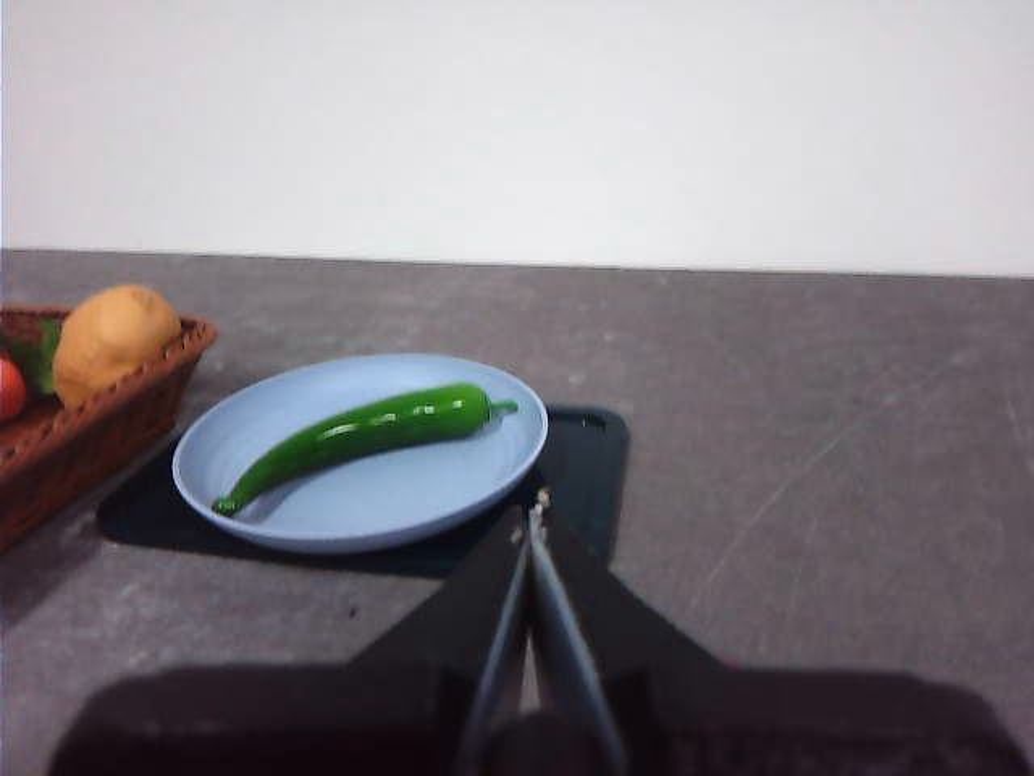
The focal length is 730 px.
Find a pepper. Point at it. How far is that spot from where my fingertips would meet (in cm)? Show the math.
Where the fingertips would meet: pixel (535, 560), depth ≈ 12.3 cm
Pepper: pixel (364, 438), depth ≈ 40.6 cm
Forward = object depth − fingertip depth = 40.6 − 12.3 = 28.3 cm
Right of the fingertips ≈ -9.3 cm
Down from the fingertips ≈ 0.0 cm
Total distance = √(forward² + right² + down²) = √(28.3² + (-9.3)² + 0.0²) = 29.8 cm
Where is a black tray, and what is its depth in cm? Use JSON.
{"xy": [590, 469], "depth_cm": 41.0}
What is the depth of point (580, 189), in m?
0.722
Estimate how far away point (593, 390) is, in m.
0.504
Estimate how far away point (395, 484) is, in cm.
39.4
